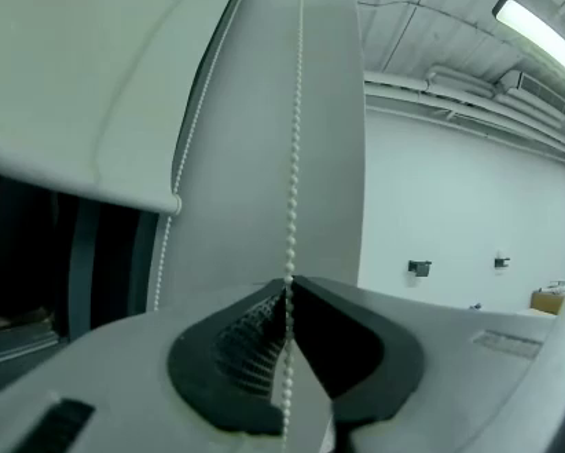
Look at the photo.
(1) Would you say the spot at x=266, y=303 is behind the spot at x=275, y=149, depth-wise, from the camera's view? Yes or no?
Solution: No.
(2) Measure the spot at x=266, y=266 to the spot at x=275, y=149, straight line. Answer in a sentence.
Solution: The spot at x=266, y=266 and the spot at x=275, y=149 sit about 128 mm from each other.
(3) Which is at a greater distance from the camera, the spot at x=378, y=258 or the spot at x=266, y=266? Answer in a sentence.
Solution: Of the spot at x=378, y=258 and the spot at x=266, y=266, the camera is farther from the spot at x=378, y=258.
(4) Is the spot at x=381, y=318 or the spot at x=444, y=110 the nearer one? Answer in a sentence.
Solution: Comparing how far the spot at x=381, y=318 and the spot at x=444, y=110 are from the camera, the nearer is the spot at x=381, y=318.
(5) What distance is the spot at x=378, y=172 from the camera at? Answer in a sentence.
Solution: From the lens, the spot at x=378, y=172 is about 1691 mm away.
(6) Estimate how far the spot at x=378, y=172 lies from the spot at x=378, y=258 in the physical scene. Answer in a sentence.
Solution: distance from the spot at x=378, y=258 to the spot at x=378, y=172 is roughly 737 mm
